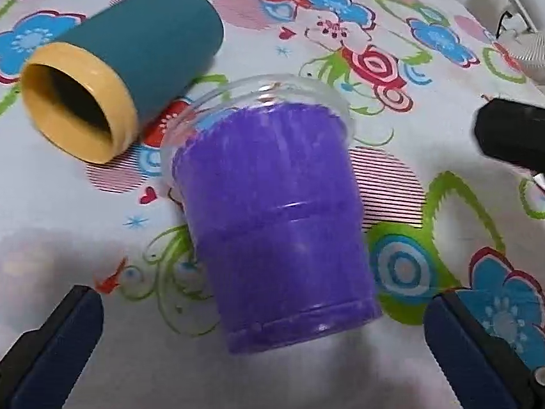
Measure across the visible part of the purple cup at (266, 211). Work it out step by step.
Actual size: about 5.7 cm
Endpoints: (190, 231), (357, 189)
Size in the image = sqrt((357 - 190)^2 + (231 - 189)^2) = 172 px
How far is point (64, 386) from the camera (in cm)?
8.0
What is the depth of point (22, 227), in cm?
15.3
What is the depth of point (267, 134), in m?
0.119
